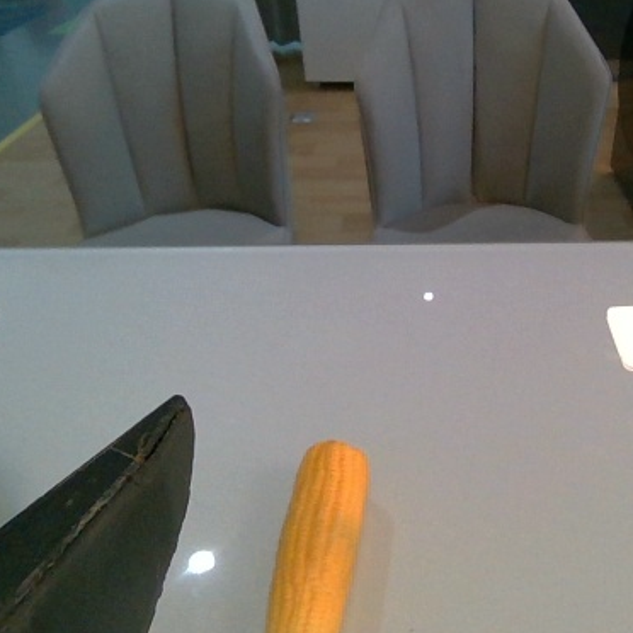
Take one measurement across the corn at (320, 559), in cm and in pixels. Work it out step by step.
Actual size ≈ 4.9 cm
Edge pixels: (278, 551), (355, 567)
Size in the image = √((355 - 278)² + (567 - 551)²) = 79 px
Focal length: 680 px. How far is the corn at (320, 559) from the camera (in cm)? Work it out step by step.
Depth = focal length × actual size / size in the image = 680 × 4.9 / 79 = 42.2 cm
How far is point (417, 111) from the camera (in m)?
1.262
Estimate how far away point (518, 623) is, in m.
0.425
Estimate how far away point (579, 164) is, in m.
1.231
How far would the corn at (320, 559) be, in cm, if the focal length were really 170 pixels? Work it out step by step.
Depth = focal length × actual size / size in the image = 170 × 4.9 / 79 = 10.5 cm
